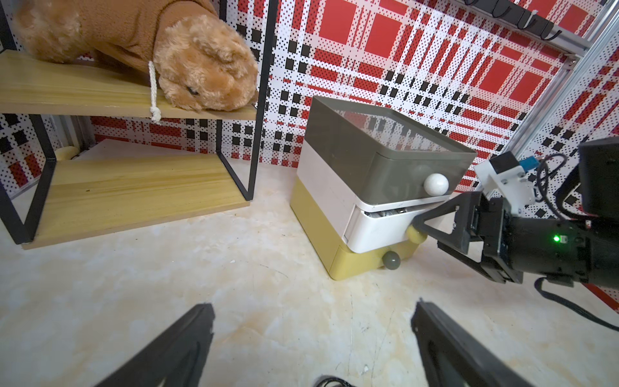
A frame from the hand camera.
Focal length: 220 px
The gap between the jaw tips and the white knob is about 25 centimetres.
